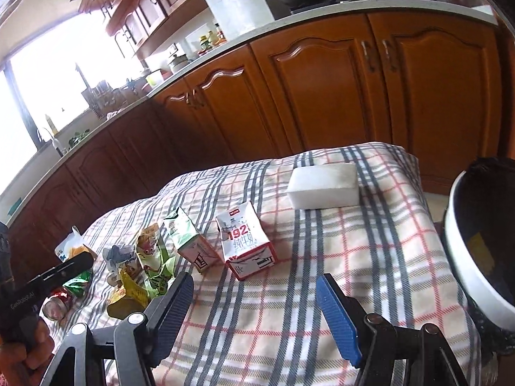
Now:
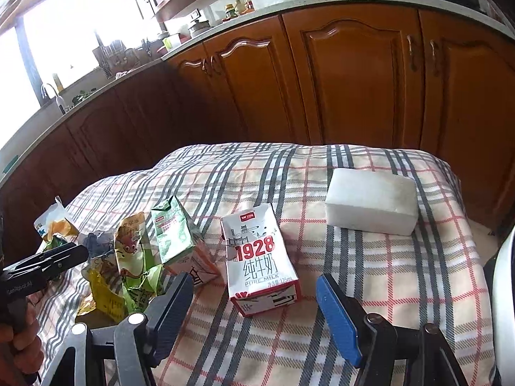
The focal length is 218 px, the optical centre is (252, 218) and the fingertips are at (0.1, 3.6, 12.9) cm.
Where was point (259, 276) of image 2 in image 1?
[244, 245]
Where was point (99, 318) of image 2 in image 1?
[128, 303]
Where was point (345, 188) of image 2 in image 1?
[301, 179]
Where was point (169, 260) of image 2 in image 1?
[182, 246]
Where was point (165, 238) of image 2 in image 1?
[177, 235]
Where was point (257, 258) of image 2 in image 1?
[243, 235]
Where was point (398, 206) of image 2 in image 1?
[341, 183]
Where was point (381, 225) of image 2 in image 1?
[333, 201]
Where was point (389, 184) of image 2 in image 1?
[335, 170]
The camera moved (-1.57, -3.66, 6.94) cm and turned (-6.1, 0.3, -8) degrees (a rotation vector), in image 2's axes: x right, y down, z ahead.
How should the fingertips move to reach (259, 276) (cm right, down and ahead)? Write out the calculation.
Same point in image 1: (244, 245)
Lens distortion: small
Corrected for the turn = (244, 245) rotated by (6.1, -0.3, 8) degrees = (241, 220)
Disparity in y = 220 − 276 = -56 px
Pixels from centre = 220 − 218 = 2 px
Depth = (focal length × move down − pixels from centre × move ahead) / disparity = (218 × (-3.66) − 2 × 6.94) / (-56) = (-797.88 − 13.88) / (-56) = -811.76 / (-56) = 14.5 cm
Right of the camera = (x − centre x) × depth / focal length = (259 − 252) × 14.5 / 218 = 0.5 cm
Down from the camera = (y − centre y) × depth / focal length = (276 − 218) × 14.5 / 218 = 3.9 cm
From the fingertips = (right, down, depth) − fingertips = (0.5, 3.9, 14.5) − (0.1, 3.6, 12.9) = (0.4, 0.3, 1.6) cm
Would the fingertips close on that exact spot? maybe
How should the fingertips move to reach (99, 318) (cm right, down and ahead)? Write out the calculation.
Same point in image 1: (128, 303)
Lens distortion: too large to triangulate
Depth by eye ≈ 14.7 cm
Right of the camera ≈ -14.1 cm
Down from the camera ≈ 9.2 cm
From the fingertips = (right, down, depth) − fingertips = (-14.1, 9.2, 14.7) − (0.1, 3.6, 12.9) = (-14.2, 5.6, 1.8) cm
Would the fingertips close on that exact spot? no
